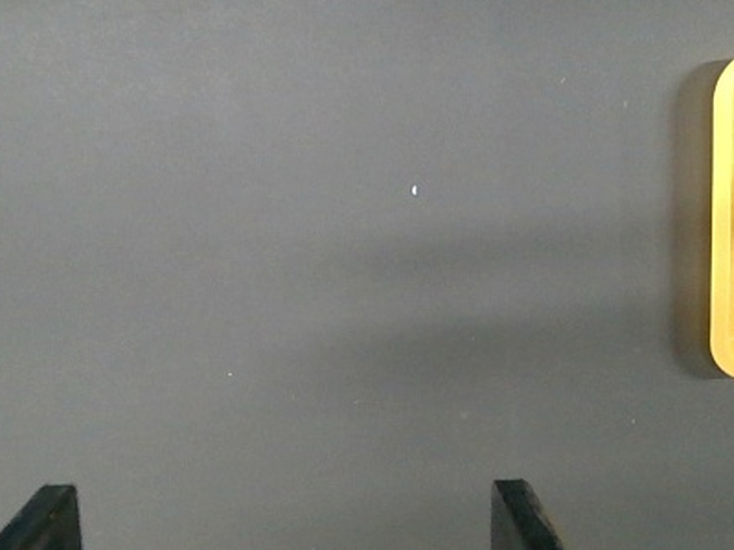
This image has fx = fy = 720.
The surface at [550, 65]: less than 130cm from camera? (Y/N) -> Y.
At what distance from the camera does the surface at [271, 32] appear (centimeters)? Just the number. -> 54.1
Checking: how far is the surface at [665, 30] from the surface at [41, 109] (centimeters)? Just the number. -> 48.9
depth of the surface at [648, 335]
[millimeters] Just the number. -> 609
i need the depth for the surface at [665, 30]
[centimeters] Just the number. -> 55.4
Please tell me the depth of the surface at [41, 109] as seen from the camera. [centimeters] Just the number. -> 54.5
